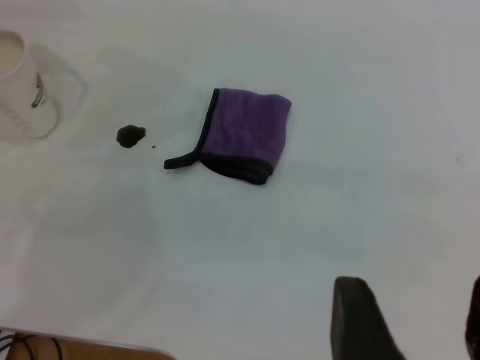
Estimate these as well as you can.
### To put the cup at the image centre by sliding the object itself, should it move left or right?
right

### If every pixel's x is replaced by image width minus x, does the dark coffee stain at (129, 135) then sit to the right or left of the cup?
left

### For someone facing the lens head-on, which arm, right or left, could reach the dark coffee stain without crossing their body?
right

